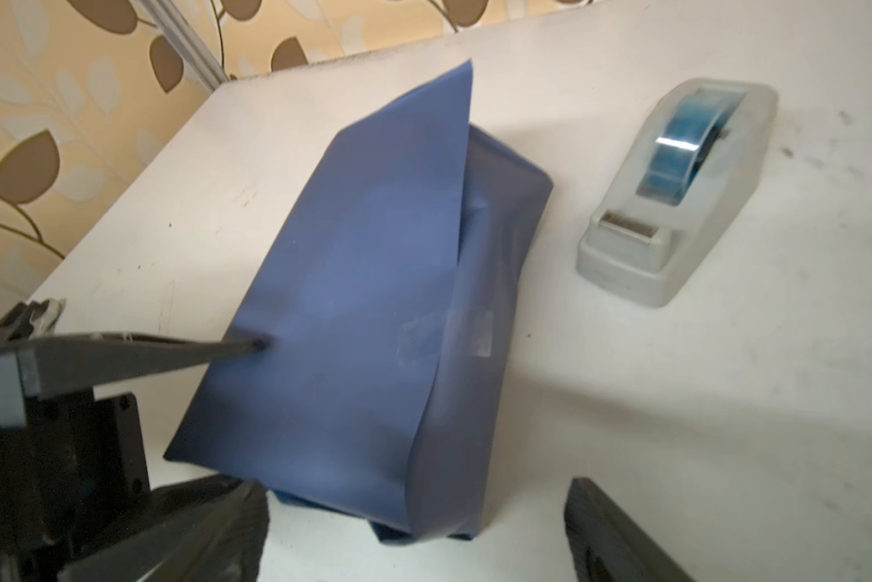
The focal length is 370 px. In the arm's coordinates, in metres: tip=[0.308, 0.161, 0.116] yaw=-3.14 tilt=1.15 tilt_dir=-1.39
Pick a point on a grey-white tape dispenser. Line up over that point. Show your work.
Grey-white tape dispenser: pixel (679, 195)
Where the gripper would land: (494, 546)
Error right in the image ≈ 0.119 m
Error up in the image ≈ 0.136 m
Image right, in the arm's axes = (cos(yaw), sin(yaw)) = (cos(-3.14), sin(-3.14)) = (-1.000, -0.002)
Image up, in the arm's axes = (-sin(yaw), cos(yaw)) = (0.002, -1.000)
Move = error right * image right + error up * image up = 0.119 * (-1.000, -0.002) + 0.136 * (0.002, -1.000) = (-0.119, -0.136) m
Target = tip + move = (0.308, 0.161) + (-0.119, -0.136) = (0.189, 0.025) m
Distance to move = sqrt((-0.119)^2 + (-0.136)^2) = 0.181 m
Lined up to begin with (within 0.02 m)? 0.181 >= 0.02, so no
